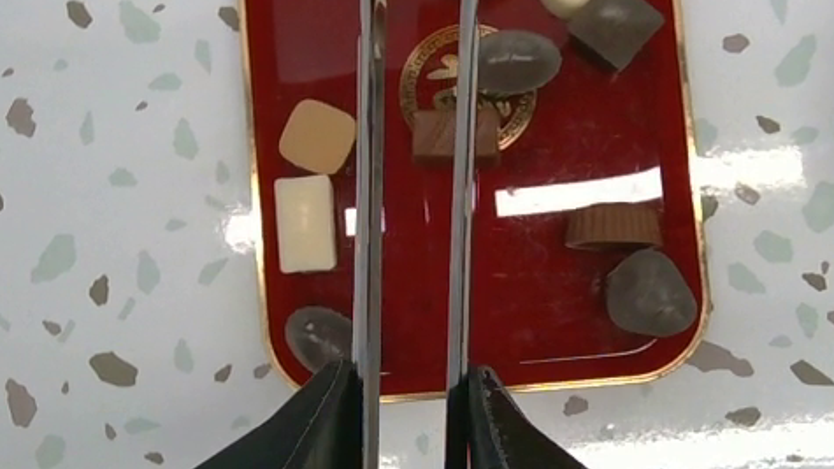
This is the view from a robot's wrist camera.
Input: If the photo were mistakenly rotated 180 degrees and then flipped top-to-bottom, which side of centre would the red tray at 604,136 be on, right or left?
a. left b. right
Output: a
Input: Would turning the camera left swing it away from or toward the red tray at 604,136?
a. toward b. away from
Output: b
